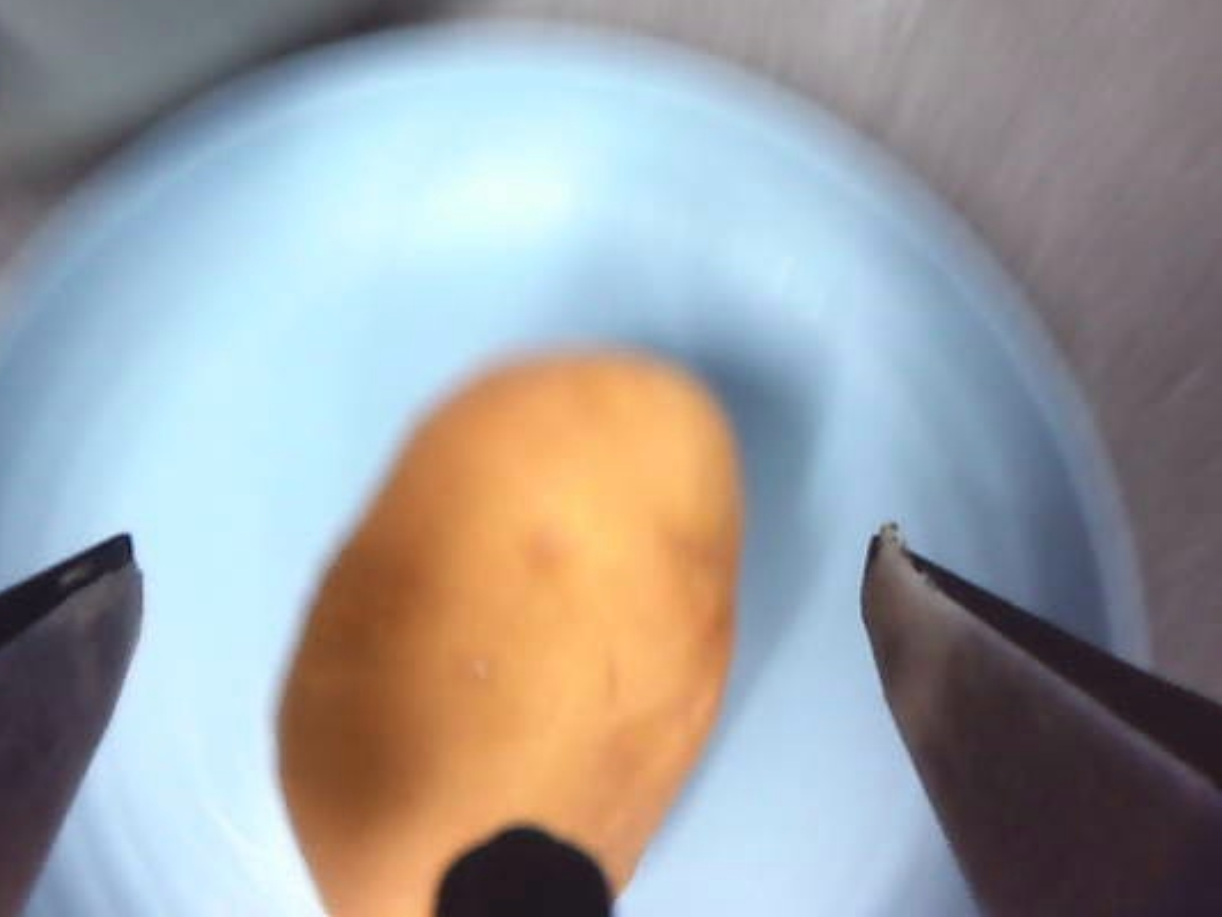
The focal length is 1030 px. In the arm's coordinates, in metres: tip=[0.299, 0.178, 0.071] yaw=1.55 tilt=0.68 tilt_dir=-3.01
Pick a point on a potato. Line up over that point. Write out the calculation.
Potato: at (523, 620)
Spot straight below the gripper: (505, 563)
Error right in the picture ≈ 0.002 m
Error up in the picture ≈ -0.007 m
Picture right, in the arm's axes = (cos(yaw), sin(yaw)) = (cos(1.55), sin(1.55)) = (0.021, 1.000)
Picture up, in the arm's axes = (-sin(yaw), cos(yaw)) = (-1.000, 0.021)
Move = error right × picture right + error up × picture up = 0.002 × (0.021, 1.000) + (-0.007) × (-1.000, 0.021) = (0.007, 0.002) m
New position = tip + move = (0.299, 0.178) + (0.007, 0.002) = (0.306, 0.180) m
Length of the move = √(0.007² + 0.002²) = 0.007 m
Lined up already (within 0.02 m)? 0.007 < 0.02, so yes
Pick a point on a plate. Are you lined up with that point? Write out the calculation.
Plate: at (443, 230)
Spot straight below the gripper: (505, 563)
Error right in the picture ≈ -0.017 m
Error up in the picture ≈ 0.068 m
Picture right, in the arm's axes = (cos(yaw), sin(yaw)) = (cos(1.55), sin(1.55)) = (0.021, 1.000)
Picture up, in the arm's axes = (-sin(yaw), cos(yaw)) = (-1.000, 0.021)
Move = error right × picture right + error up × picture up = -0.017 × (0.021, 1.000) + 0.068 × (-1.000, 0.021) = (-0.068, -0.016) m
New position = tip + move = (0.299, 0.178) + (-0.068, -0.016) = (0.231, 0.162) m
Length of the move = √((-0.068)² + (-0.016)²) = 0.070 m
Lined up (within 0.02 m)? 0.070 ≥ 0.02, so no
